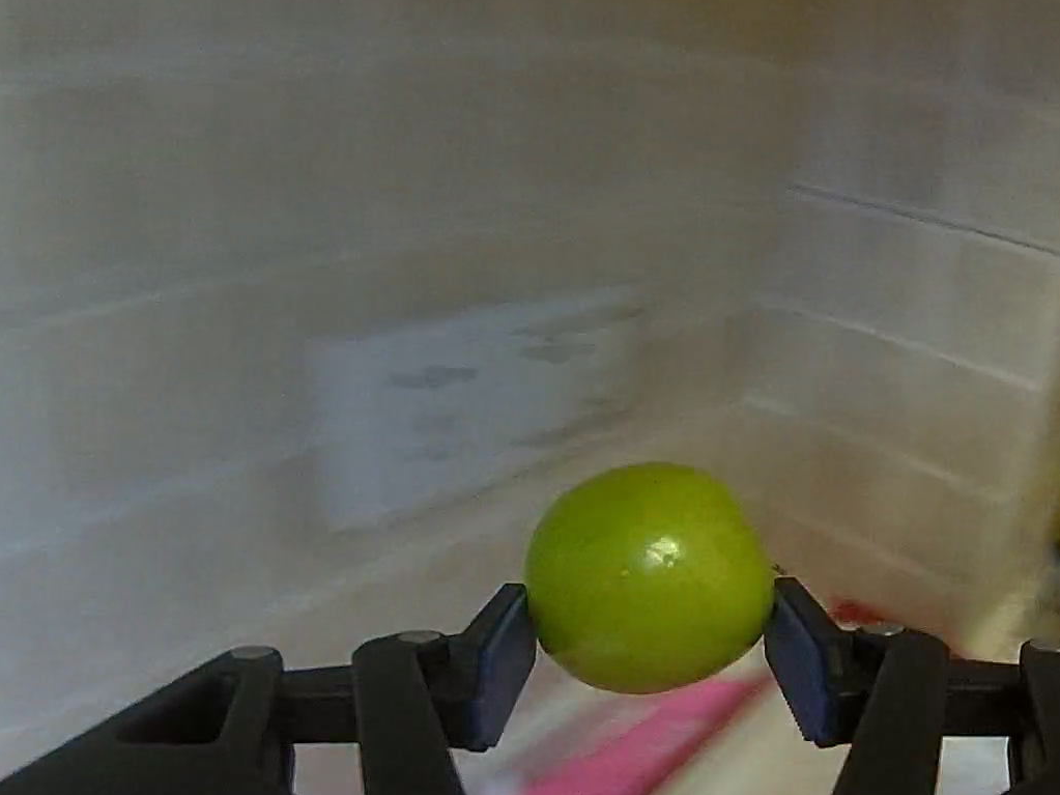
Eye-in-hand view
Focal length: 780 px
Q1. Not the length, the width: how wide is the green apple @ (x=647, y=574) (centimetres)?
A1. 4.1

